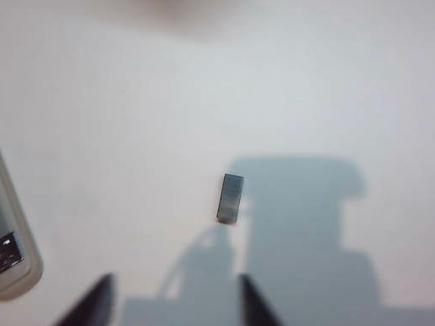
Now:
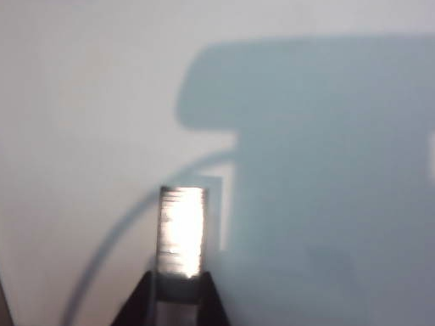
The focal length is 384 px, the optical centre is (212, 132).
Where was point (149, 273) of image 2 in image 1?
on the gripper
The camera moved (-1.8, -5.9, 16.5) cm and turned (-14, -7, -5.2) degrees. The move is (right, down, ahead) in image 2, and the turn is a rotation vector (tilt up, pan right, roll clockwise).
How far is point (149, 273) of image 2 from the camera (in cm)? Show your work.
Match in image 1: it moves with the camera, so can't triangulate
Depth: about 9.5 cm
